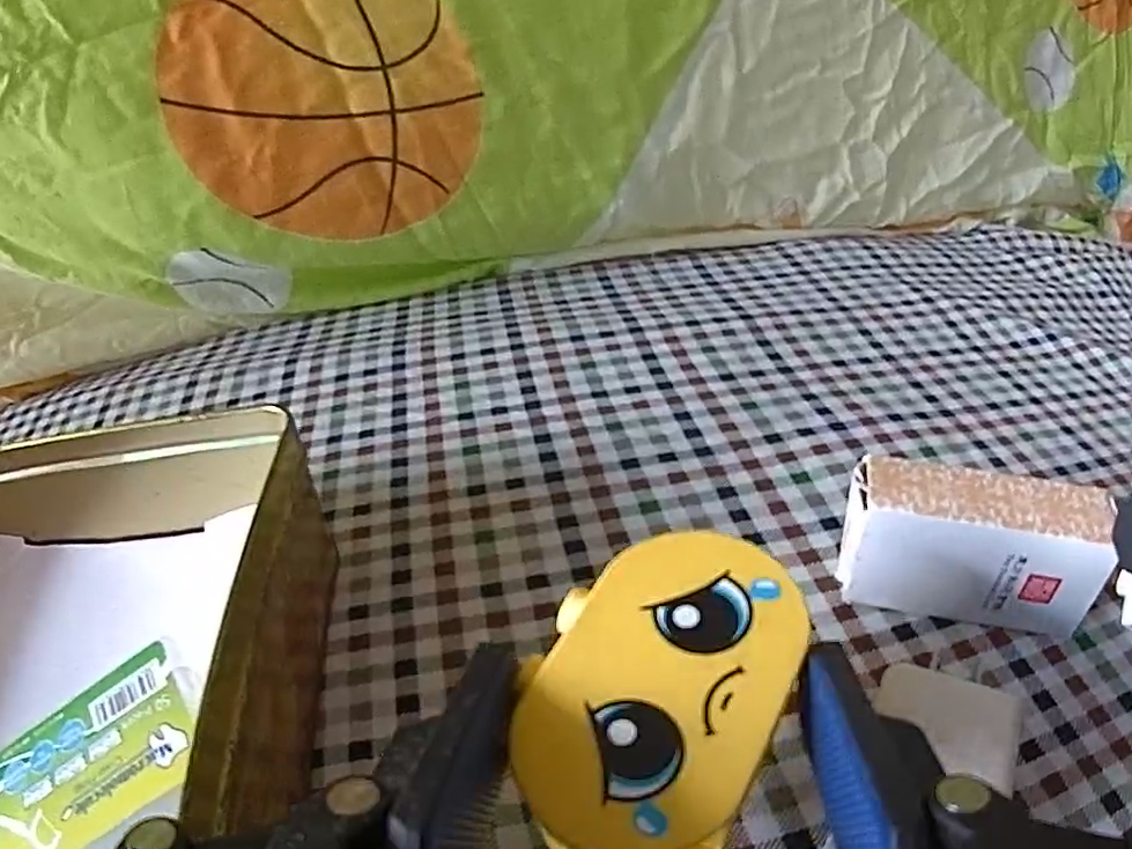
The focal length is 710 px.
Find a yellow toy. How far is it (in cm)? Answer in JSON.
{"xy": [667, 715], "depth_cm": 10.4}
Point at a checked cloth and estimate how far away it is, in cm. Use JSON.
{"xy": [679, 408], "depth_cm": 27.8}
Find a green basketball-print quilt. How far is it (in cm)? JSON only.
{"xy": [332, 38], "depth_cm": 24.4}
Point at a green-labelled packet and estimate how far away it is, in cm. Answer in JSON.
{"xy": [89, 750], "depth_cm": 11.1}
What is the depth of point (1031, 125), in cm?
42.1
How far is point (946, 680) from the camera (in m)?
0.152
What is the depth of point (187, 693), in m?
0.125
